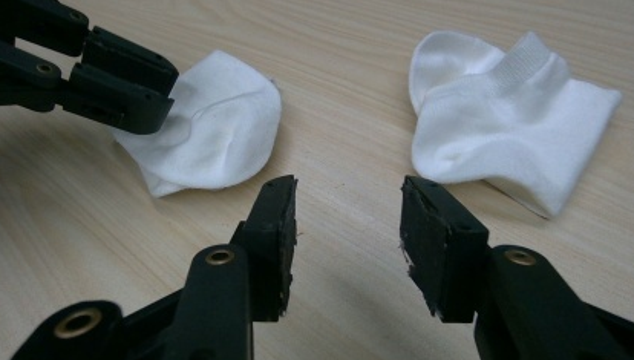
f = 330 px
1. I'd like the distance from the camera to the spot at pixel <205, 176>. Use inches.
approx. 6.4 inches
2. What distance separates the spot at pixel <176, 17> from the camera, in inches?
approx. 10.6 inches
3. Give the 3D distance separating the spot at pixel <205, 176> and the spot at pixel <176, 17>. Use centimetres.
approx. 18.0 centimetres
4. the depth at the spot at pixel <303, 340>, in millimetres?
approx. 126 millimetres
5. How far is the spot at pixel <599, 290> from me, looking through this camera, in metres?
approx. 0.126 metres
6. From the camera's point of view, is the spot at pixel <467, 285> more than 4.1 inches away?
no
